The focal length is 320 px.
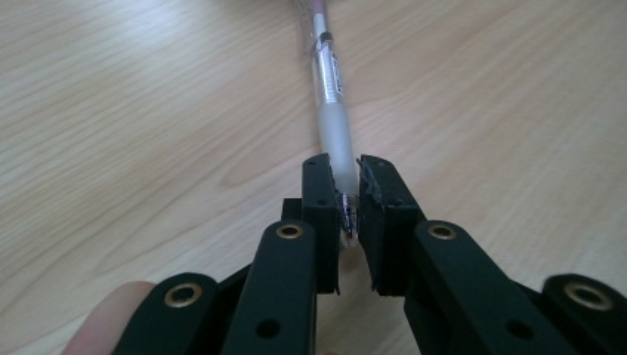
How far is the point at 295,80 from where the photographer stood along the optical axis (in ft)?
0.478

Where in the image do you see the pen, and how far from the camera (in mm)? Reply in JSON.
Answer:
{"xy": [330, 95], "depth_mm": 124}

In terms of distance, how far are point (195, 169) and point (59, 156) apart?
0.054 metres

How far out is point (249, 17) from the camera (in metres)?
0.164

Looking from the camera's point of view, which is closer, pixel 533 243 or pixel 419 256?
pixel 419 256

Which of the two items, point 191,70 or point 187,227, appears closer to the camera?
point 187,227

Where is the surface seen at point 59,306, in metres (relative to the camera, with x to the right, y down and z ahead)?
(-0.080, 0.041, 0.100)

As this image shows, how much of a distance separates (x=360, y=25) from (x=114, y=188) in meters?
0.136

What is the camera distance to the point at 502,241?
0.116 m

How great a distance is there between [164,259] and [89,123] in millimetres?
69

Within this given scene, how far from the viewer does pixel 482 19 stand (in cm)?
17.1

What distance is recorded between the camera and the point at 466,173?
0.128m

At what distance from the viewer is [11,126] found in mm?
129

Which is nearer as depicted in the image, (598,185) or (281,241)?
(281,241)

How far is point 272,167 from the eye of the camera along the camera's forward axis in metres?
0.125

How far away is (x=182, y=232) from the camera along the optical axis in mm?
112

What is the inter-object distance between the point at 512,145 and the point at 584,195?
1.28 inches

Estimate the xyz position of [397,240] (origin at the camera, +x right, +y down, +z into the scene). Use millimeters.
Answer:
(19, 15, 75)
